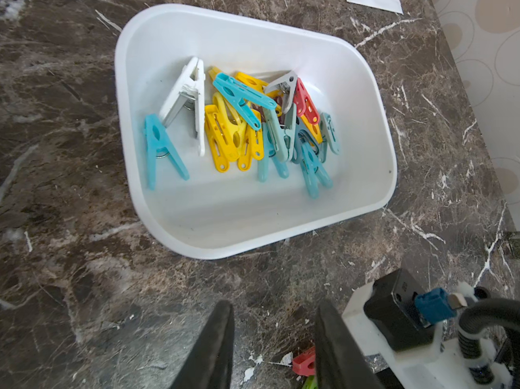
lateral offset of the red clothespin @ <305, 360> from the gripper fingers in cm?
2.8 to the right

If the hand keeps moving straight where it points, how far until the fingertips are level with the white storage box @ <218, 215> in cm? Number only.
12.5

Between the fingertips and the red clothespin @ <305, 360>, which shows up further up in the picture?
the fingertips

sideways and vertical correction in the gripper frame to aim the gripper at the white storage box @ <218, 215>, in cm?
4.8 to the left / 5.2 down

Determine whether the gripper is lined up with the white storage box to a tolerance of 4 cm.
no

